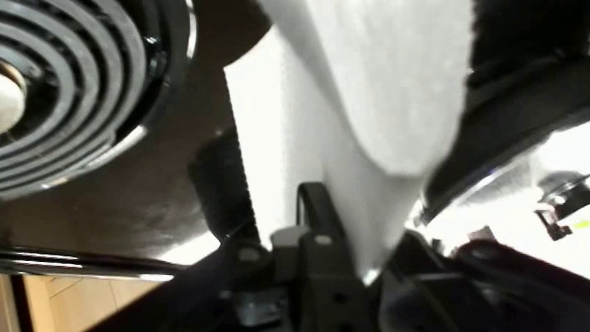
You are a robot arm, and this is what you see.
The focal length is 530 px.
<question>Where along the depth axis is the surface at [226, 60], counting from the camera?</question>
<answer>30.3 cm</answer>
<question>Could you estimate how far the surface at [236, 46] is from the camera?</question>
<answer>29.5 cm</answer>
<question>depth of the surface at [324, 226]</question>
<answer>13.1 cm</answer>
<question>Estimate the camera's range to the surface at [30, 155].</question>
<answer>28.1 cm</answer>
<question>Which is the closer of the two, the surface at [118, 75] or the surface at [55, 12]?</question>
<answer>the surface at [55, 12]</answer>
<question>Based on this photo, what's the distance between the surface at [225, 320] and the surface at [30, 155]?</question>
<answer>21.8 cm</answer>
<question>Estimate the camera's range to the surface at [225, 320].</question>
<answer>11.2 cm</answer>
